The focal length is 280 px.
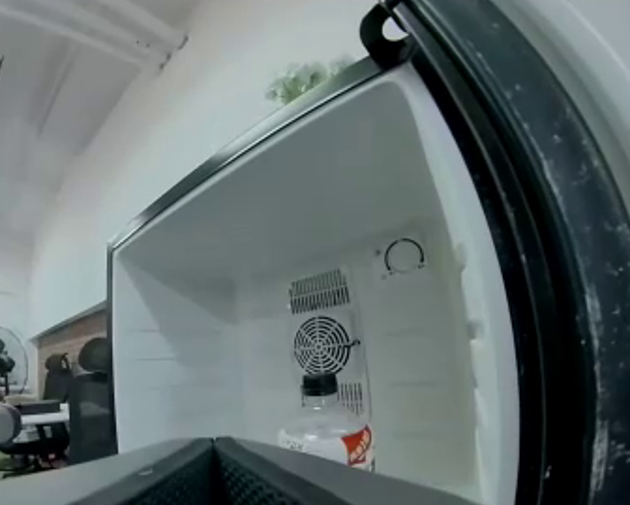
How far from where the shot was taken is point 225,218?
28.9cm

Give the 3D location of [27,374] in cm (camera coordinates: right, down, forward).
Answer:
(-326.5, 136.7, 196.0)

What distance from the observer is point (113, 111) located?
184.1 centimetres

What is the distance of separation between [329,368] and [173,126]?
4.530 ft

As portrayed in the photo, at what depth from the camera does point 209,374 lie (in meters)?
0.39

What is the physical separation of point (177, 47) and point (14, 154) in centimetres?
217.7

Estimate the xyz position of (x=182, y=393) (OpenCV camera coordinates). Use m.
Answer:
(-0.180, 0.201, 0.340)

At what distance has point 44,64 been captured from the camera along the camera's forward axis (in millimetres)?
1319

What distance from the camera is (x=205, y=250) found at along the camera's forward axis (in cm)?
34.3

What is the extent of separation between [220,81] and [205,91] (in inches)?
3.82

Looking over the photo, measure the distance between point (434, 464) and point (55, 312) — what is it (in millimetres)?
2931

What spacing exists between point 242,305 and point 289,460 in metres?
0.40

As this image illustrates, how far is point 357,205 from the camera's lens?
300 millimetres

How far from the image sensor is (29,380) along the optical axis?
1.99 meters

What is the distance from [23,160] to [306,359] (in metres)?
3.48

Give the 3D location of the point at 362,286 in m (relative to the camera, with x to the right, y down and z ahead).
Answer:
(0.062, 0.042, 0.377)

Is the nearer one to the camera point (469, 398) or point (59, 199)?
point (469, 398)

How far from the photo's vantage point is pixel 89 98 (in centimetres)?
172.1

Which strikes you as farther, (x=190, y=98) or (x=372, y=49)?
(x=190, y=98)

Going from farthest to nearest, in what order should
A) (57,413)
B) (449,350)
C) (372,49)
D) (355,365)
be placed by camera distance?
1. (57,413)
2. (355,365)
3. (449,350)
4. (372,49)

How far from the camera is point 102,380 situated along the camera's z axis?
767 millimetres

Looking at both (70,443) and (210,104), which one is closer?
(70,443)

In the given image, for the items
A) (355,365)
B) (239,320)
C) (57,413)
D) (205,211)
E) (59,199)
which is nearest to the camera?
(205,211)
